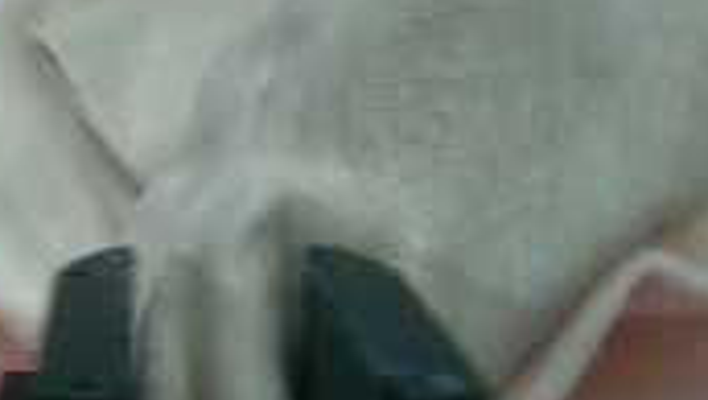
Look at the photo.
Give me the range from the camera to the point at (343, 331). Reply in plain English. I'd say 8.5 centimeters.
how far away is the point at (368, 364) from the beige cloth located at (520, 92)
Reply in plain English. ~4.1 centimeters
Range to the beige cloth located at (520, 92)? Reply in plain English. I'd estimate 10.7 centimeters.
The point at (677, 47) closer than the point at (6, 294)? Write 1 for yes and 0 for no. 1
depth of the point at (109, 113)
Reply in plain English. It's 15.7 centimeters away.
